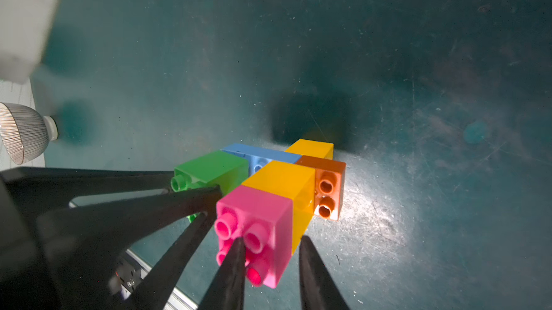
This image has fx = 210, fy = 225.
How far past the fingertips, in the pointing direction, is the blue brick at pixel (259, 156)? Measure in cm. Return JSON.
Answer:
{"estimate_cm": 6.1}
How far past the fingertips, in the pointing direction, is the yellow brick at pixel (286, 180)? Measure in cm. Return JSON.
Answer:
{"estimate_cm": 2.8}
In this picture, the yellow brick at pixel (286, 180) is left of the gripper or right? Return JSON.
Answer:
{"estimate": "right"}
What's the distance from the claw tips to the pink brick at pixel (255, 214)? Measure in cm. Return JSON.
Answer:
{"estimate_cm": 2.2}
